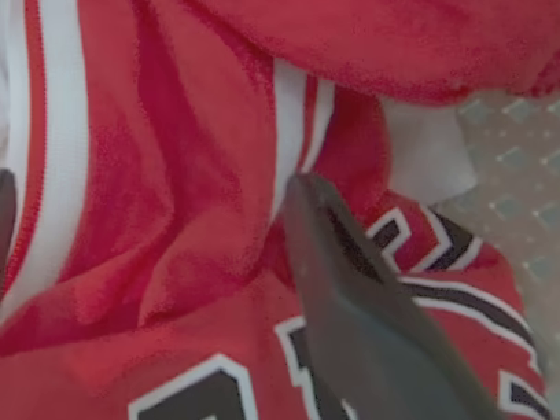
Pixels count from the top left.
Seen from the camera, point (x=516, y=13) lies at a depth of 0.133 m.
The distance from the camera to point (x=474, y=80) is 0.137 m.
The estimated distance from point (x=474, y=80) to point (x=227, y=44) is 0.047 m.
The image puts point (x=227, y=44) at a depth of 0.130 m.
Point (x=185, y=19) appears at a camera distance of 0.129 m.
The image puts point (x=459, y=184) at a depth of 0.203 m.
